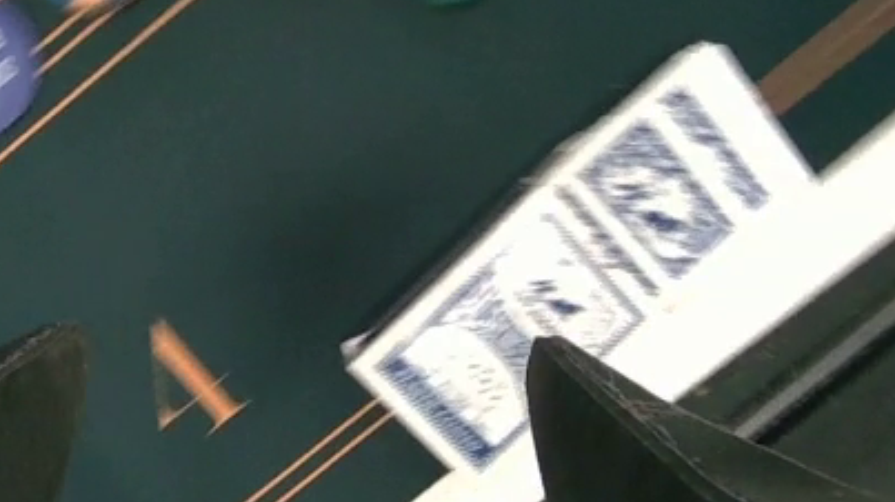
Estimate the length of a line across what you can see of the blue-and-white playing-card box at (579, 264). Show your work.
Physical span ≈ 16.5 cm
Edges: (406, 424), (759, 100)
Span in pixels = √((759 − 406)² + (424 − 100)²) = 479 px
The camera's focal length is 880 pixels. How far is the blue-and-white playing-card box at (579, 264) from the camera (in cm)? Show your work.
Distance = focal length × physical span ÷ span in pixels = 880 × 16.5 ÷ 479 = 30.3 cm
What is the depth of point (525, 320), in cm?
29.8
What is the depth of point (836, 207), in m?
0.318
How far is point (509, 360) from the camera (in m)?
0.300
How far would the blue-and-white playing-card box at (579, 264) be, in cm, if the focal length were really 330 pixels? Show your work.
Distance = focal length × physical span ÷ span in pixels = 330 × 16.5 ÷ 479 = 11.4 cm
